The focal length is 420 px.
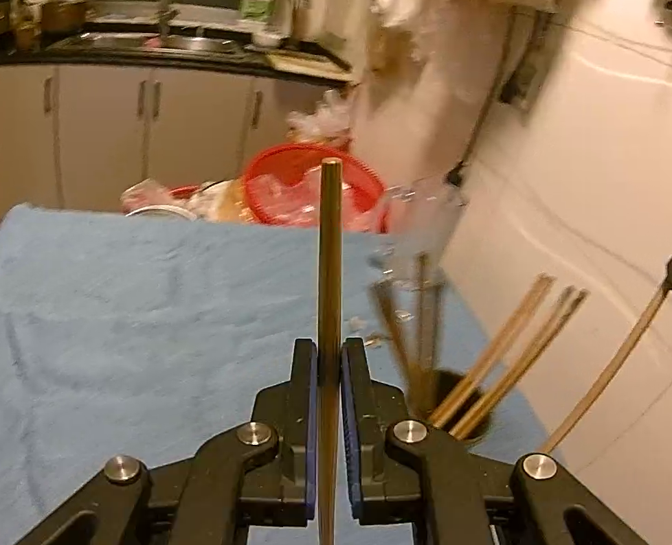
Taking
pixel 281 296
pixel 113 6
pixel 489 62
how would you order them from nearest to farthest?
pixel 281 296 → pixel 489 62 → pixel 113 6

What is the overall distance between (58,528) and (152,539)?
0.058 feet

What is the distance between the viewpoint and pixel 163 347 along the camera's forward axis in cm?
42.0

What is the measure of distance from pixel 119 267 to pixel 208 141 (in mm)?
1093

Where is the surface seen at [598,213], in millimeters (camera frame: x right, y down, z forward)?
(375, -78, 513)

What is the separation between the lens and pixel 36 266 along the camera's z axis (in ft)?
1.448

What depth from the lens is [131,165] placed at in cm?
143.5

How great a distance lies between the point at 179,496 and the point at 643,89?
0.629 meters

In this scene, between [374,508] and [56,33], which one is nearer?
[374,508]

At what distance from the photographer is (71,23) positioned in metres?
1.282

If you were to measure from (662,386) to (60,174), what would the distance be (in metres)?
1.844

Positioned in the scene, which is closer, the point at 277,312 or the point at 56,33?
the point at 277,312

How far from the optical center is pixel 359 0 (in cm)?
130.7

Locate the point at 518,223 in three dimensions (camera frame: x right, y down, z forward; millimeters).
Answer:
(313, -80, 673)

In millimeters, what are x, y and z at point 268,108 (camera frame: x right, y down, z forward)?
(-243, -593, 1430)

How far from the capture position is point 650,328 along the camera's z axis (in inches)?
16.75

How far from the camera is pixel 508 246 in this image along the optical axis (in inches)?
27.41

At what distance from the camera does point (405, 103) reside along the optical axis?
1048 millimetres

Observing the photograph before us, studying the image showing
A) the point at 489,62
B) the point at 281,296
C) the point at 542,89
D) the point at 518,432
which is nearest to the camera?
the point at 518,432

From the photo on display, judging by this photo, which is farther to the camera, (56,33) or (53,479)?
(56,33)

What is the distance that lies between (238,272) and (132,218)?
194 mm

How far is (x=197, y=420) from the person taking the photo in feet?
1.200

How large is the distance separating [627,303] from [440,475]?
1.773 ft
